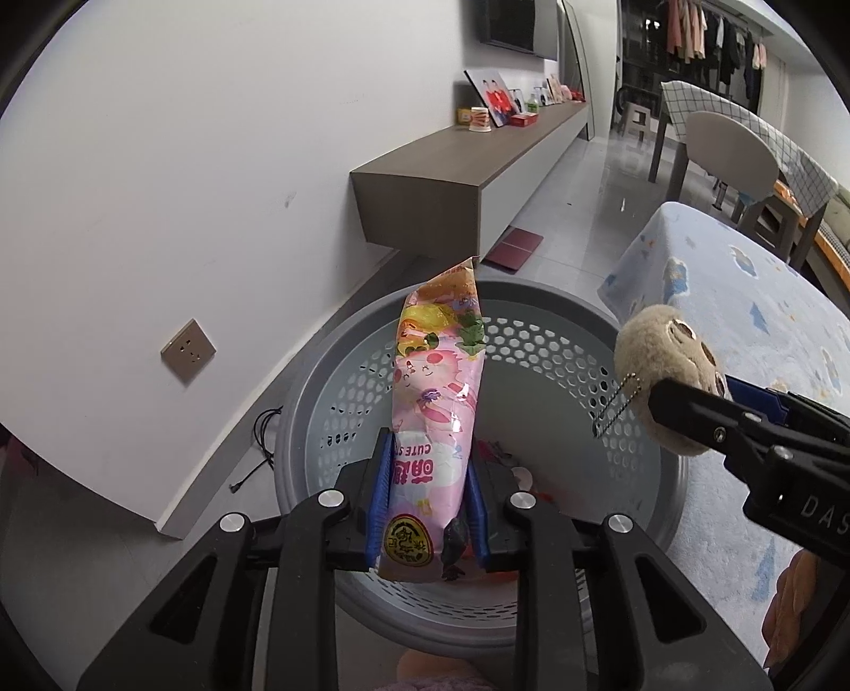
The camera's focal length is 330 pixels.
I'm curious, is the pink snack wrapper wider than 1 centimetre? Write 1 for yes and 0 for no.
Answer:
1
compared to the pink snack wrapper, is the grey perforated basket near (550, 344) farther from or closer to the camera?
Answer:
farther
